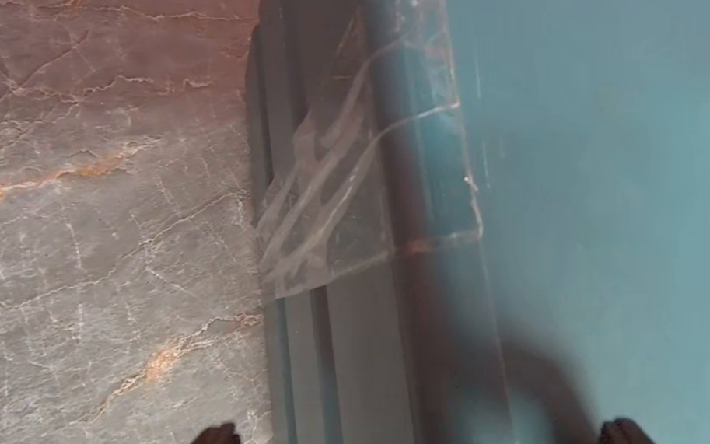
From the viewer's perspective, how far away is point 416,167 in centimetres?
9.2

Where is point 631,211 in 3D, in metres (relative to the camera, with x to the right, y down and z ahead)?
(0.061, -0.002, 0.109)

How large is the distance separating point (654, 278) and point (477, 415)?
5.2 cm

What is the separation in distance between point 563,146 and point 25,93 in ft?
0.935

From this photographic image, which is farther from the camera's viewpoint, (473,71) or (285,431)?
(285,431)

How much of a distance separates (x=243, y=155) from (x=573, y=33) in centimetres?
23.1

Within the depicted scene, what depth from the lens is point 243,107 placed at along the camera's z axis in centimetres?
31.6

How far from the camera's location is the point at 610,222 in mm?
107

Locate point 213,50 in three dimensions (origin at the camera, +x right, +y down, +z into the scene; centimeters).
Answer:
(-8.3, -9.7, 31.6)

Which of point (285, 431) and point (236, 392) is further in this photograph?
point (236, 392)

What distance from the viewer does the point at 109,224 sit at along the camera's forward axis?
29.1cm

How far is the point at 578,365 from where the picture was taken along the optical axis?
0.100 meters

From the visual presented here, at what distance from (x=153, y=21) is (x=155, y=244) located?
12.1cm

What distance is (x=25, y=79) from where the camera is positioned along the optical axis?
289 millimetres

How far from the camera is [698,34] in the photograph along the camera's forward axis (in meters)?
0.124

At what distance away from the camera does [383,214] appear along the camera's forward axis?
0.325 ft

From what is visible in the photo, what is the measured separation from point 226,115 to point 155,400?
14.5cm

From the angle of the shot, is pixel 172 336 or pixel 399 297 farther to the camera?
pixel 172 336

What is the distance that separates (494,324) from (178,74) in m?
0.271

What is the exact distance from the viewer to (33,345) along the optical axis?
27.6 centimetres

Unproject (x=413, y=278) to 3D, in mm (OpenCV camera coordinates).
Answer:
(11, 9, 92)

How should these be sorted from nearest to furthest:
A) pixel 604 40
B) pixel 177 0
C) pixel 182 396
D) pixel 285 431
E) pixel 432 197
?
pixel 432 197
pixel 604 40
pixel 285 431
pixel 182 396
pixel 177 0

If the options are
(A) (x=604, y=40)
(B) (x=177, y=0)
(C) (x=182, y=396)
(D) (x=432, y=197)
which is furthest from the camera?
(B) (x=177, y=0)
